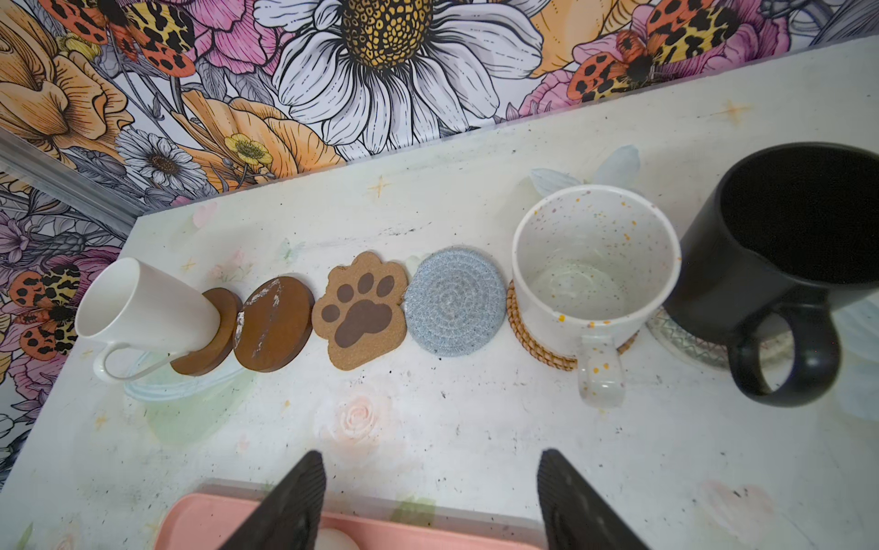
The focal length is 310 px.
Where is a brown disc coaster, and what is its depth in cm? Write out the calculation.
Location: (273, 331)
Endpoints: (268, 372), (280, 277)
Size in pixels = √((280 − 268)² + (372 − 277)²) = 96 px
True size ≈ 10.9 cm
Distance from the camera = focal length × true size / size in pixels = 310 × 10.9 / 96 = 35.2 cm
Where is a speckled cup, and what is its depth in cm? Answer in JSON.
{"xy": [596, 247], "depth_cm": 24.1}
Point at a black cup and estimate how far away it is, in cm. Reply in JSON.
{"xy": [779, 243], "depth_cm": 20.1}
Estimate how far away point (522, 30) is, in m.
0.32
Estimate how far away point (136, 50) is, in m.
0.36
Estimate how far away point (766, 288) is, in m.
0.16
